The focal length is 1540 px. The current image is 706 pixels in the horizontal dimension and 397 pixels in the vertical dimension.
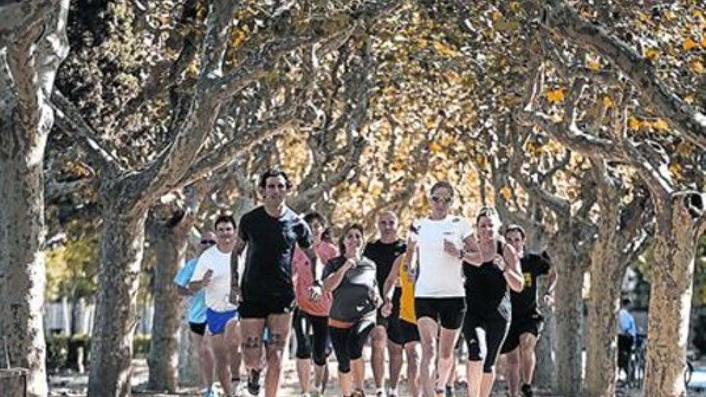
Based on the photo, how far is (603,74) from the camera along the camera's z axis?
1420 centimetres

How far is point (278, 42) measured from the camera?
47.7 ft

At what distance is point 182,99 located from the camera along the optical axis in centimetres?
1741

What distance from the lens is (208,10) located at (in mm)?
17297

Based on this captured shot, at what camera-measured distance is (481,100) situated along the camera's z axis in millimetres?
22391

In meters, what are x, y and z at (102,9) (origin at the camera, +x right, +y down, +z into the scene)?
(-2.96, -2.24, 18.20)

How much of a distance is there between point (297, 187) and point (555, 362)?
5.00 m

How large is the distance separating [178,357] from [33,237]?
14214 millimetres

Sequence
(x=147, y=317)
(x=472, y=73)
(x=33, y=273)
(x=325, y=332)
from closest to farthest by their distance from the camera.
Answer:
(x=33, y=273) → (x=325, y=332) → (x=472, y=73) → (x=147, y=317)

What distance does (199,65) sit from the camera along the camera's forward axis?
16.9 m

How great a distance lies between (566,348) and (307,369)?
8274 mm

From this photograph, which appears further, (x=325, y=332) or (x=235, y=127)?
(x=235, y=127)

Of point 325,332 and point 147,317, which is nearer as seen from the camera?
point 325,332

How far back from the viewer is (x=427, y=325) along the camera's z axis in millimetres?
13945

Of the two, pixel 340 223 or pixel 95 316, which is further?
pixel 340 223

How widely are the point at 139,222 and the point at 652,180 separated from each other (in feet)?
16.5

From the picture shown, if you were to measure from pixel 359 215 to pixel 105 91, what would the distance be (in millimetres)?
20278

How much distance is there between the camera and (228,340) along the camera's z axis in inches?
581

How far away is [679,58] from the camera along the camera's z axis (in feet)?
54.4

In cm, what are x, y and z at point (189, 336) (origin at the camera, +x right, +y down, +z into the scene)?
(-259, 219, 2442)

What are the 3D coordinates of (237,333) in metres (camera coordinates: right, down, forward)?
(-1.07, 1.26, 14.40)

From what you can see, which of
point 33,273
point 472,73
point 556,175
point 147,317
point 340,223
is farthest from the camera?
point 147,317

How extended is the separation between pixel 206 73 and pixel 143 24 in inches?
186
